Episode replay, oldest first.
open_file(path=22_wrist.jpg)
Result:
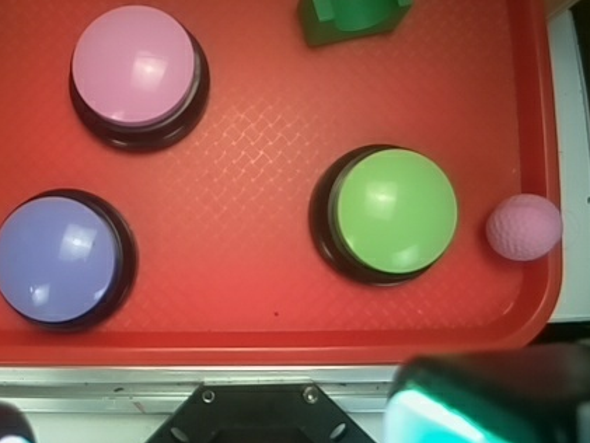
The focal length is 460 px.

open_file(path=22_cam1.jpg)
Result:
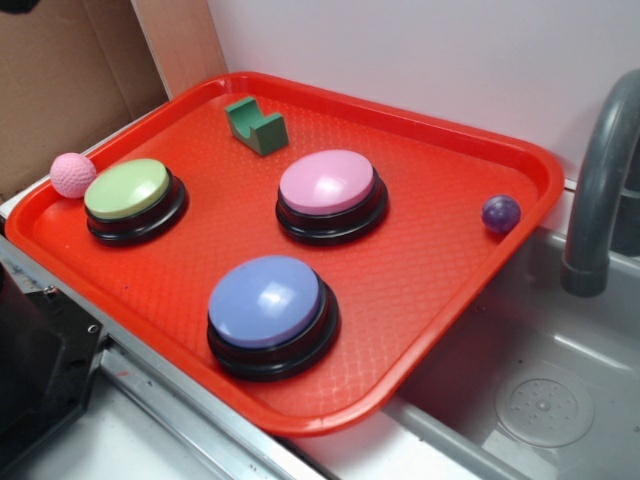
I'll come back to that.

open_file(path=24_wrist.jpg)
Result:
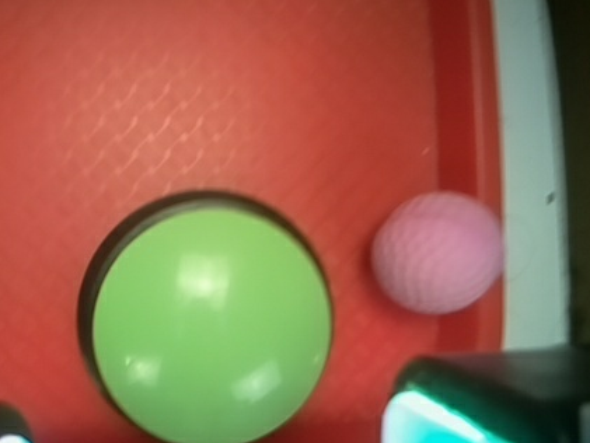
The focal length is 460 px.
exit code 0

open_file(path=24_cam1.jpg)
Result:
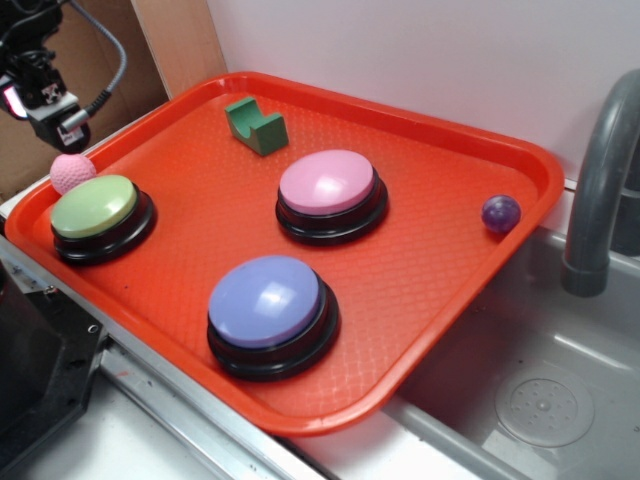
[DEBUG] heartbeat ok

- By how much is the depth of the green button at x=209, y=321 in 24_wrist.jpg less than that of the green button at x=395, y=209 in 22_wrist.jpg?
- 14.8 cm
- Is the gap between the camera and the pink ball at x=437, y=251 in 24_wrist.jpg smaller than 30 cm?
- yes
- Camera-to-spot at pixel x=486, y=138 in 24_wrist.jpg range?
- about 18.8 cm
